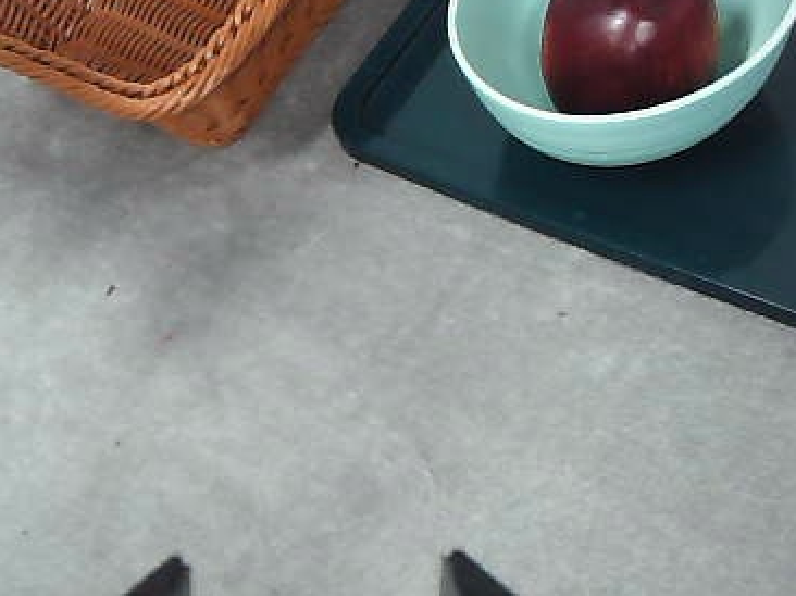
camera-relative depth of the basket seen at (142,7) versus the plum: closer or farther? farther
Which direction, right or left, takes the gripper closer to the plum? right
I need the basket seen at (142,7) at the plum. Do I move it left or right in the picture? right
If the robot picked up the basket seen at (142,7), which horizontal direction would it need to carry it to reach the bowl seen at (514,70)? right
